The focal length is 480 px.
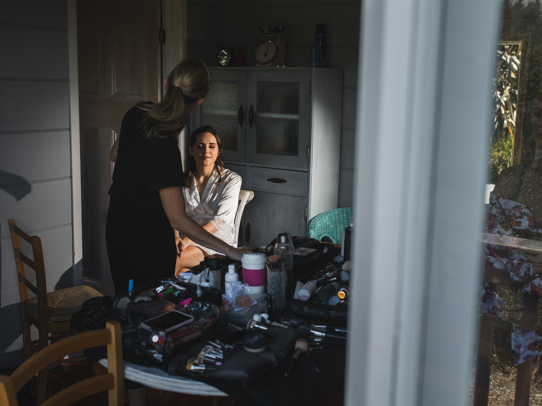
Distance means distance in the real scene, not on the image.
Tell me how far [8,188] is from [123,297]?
1294 millimetres

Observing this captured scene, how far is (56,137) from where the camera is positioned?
264 cm

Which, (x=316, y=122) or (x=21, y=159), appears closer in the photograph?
(x=21, y=159)

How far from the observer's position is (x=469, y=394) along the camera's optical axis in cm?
70

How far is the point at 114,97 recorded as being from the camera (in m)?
3.49

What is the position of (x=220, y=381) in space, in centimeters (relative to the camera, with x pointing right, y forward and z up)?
(-13, 120, -45)

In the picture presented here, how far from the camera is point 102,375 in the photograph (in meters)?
1.29

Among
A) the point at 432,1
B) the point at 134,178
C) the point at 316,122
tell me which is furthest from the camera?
the point at 316,122

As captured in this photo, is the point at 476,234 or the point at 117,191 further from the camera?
the point at 117,191

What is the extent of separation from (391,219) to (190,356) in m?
0.88

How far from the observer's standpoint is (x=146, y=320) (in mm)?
1381

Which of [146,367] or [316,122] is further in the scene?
[316,122]

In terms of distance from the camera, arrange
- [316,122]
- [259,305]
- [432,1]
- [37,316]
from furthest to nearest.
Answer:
[316,122] → [37,316] → [259,305] → [432,1]

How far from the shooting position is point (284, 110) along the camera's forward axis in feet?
11.1

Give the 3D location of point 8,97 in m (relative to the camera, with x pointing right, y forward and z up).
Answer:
(-1.33, 2.38, 0.53)

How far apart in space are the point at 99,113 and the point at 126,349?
258 cm

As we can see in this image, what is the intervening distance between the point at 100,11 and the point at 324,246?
2512mm

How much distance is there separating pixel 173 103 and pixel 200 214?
145 cm

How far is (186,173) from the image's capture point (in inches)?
130

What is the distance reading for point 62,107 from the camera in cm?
264

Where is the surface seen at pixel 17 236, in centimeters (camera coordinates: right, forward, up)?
(-130, 241, -17)

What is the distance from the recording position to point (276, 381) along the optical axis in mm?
1196

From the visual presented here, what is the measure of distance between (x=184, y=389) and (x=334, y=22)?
10.1 feet
